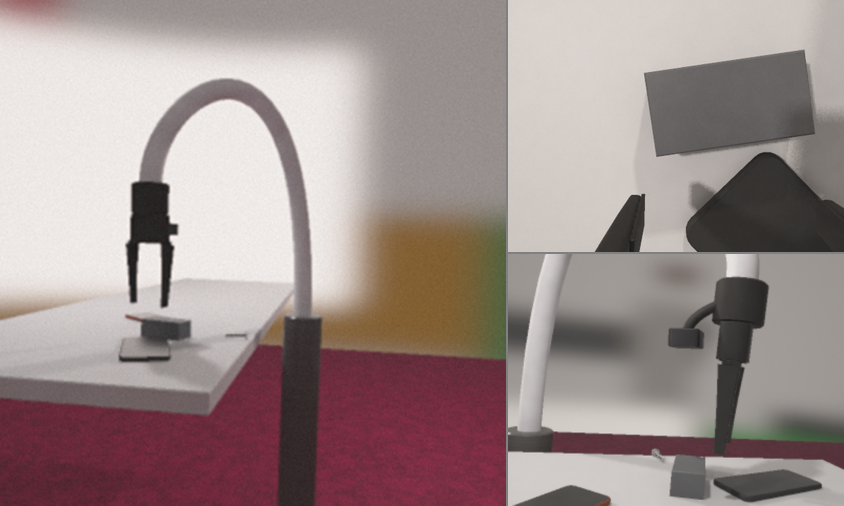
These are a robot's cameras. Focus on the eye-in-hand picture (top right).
the block at 730,103 depth along approach from the jaw tips:
3.0 centimeters
gripper-frame vertical shift to the block at 730,103:
up 4.3 centimeters
